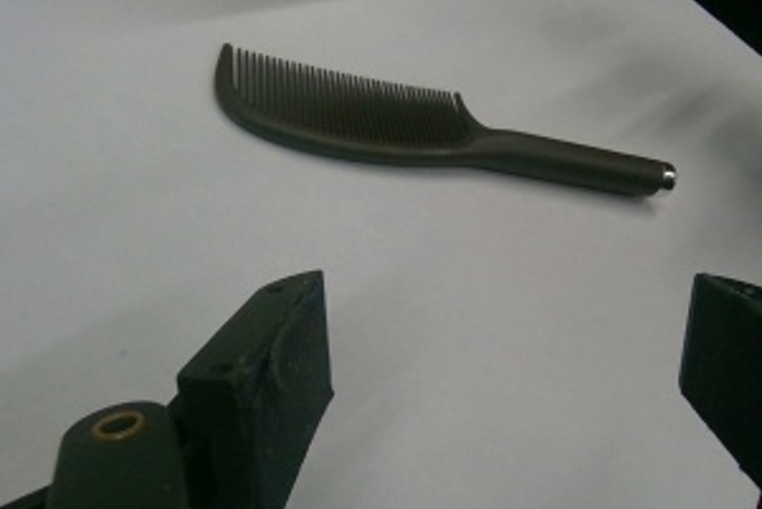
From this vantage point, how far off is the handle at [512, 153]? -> about 24.8 cm
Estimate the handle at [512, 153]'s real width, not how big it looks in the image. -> about 1.9 cm
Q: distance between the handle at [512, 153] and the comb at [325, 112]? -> about 8.3 cm
